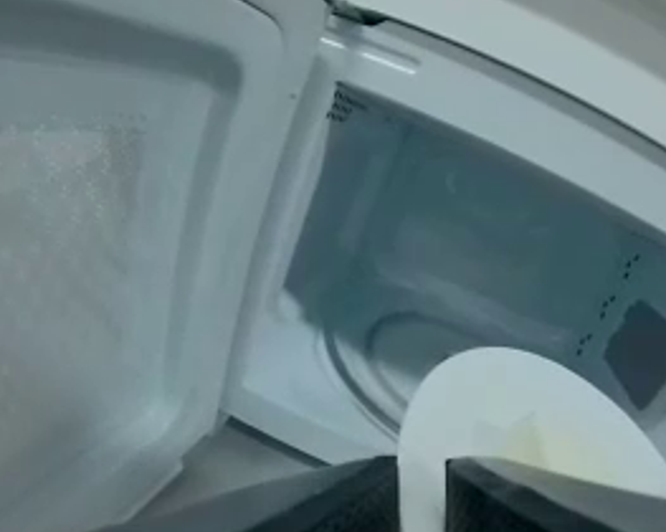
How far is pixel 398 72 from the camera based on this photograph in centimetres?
15.4

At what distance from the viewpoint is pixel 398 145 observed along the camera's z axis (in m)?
0.39

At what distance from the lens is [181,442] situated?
0.20 m

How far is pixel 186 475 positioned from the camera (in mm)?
210

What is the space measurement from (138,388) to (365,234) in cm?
31.5

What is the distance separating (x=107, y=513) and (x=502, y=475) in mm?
180

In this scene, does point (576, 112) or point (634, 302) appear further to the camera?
point (634, 302)

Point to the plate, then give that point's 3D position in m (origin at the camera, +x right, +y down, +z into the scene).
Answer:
(530,419), at (0.076, 0.061, 0.130)

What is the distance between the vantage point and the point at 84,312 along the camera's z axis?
0.419 ft

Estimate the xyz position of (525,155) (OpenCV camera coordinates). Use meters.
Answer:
(0.079, -0.048, 0.144)

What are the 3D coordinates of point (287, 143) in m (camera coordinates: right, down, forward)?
(-0.022, -0.056, 0.175)

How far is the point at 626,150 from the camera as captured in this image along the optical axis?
0.13 m

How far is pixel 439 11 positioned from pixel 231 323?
17.5cm

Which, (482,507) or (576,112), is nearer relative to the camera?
(482,507)

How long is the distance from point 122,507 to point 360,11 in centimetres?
25.6

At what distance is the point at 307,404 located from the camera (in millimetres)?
229

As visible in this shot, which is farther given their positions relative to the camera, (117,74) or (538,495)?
(117,74)

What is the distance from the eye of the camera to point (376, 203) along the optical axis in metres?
0.42
